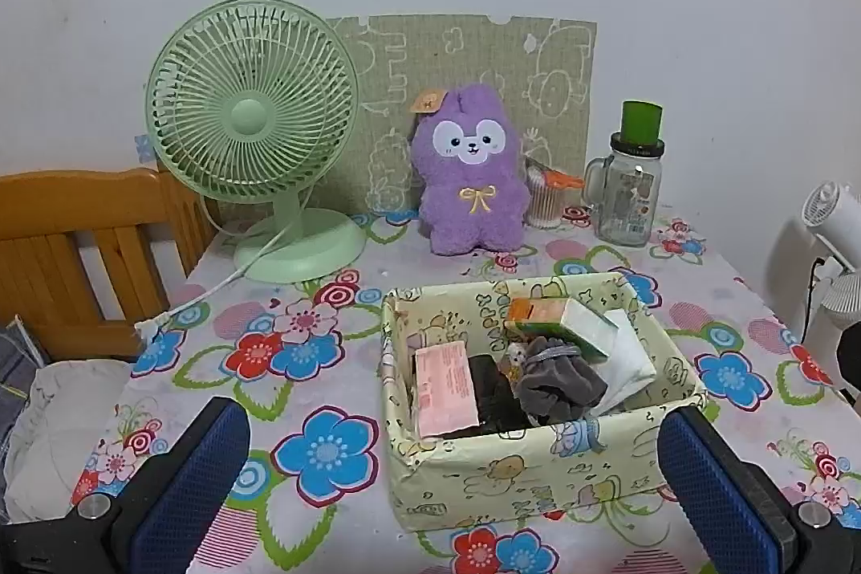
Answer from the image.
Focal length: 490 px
**Question:** Ranking the purple plush toy and the green desk fan by distance from the camera, which comes out farther? Use a full sentence.
**Answer:** Comparing the green desk fan and the purple plush toy, the more distant object is the purple plush toy.

**Question:** Width of the purple plush toy please. Round it. Use a full sentence.
**Answer:** A grasp on the purple plush toy requires a jaw opening of about 12 centimeters.

**Question:** How far off is the purple plush toy at column 465, row 147 from the pale yellow fabric box at column 446, row 484? Round it. Use a full sentence.
**Answer:** The distance separating the pale yellow fabric box at column 446, row 484 and the purple plush toy at column 465, row 147 is roughly 43 centimeters.

